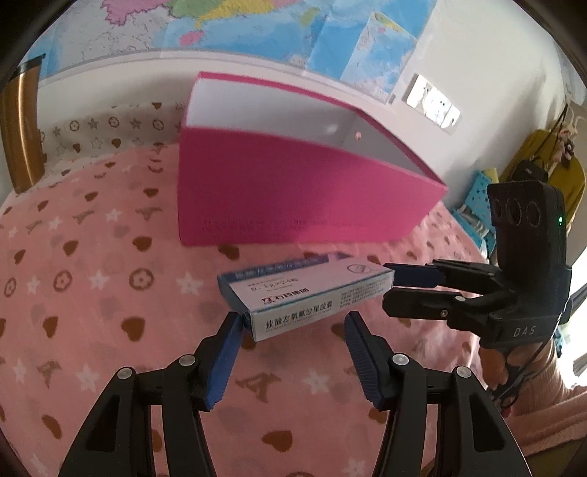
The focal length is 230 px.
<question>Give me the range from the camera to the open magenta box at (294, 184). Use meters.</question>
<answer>approx. 0.161 m</answer>
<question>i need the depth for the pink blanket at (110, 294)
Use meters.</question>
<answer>approx. 0.125 m</answer>
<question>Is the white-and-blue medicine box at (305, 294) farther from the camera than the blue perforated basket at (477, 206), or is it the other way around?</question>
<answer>the blue perforated basket</answer>
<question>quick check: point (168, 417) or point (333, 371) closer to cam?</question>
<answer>point (168, 417)</answer>
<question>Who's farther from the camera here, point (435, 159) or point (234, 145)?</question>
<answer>point (435, 159)</answer>
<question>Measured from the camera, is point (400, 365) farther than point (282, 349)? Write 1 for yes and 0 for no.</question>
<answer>0</answer>
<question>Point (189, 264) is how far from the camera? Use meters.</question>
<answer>approx. 0.169 m</answer>
